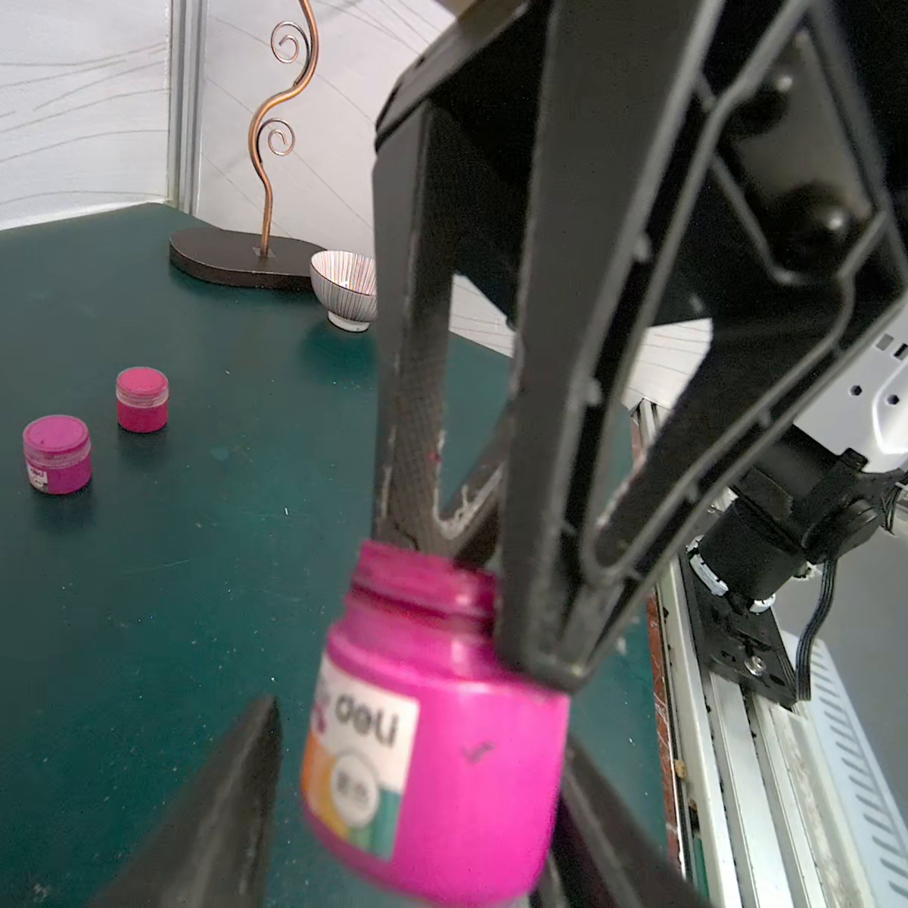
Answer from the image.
Question: Seen from the camera, does reaching the small round pink paint jar seen at (55, 436) from its left put the hand between the magenta paint jar seen at (434, 745) and the small round pink paint jar seen at (55, 436)?
Answer: No.

Question: If you trim the photo inward from its right edge, which gets cut off first, the small round pink paint jar seen at (55, 436) or the magenta paint jar seen at (434, 745)?
Answer: The magenta paint jar.

Question: Would a camera move just long enough to touch the small round pink paint jar seen at (55, 436) be too short to touch the magenta paint jar seen at (434, 745)?
Answer: No.

Question: In a nearest-first ordering of the small round pink paint jar seen at (55, 436) and the magenta paint jar seen at (434, 745) by distance from the camera, would placing the magenta paint jar seen at (434, 745) second be wrong or correct?
Answer: Wrong.

Question: Scanning this photo from bottom to top, which do you reach first, the small round pink paint jar seen at (55, 436) or the magenta paint jar seen at (434, 745)?
Answer: The magenta paint jar.

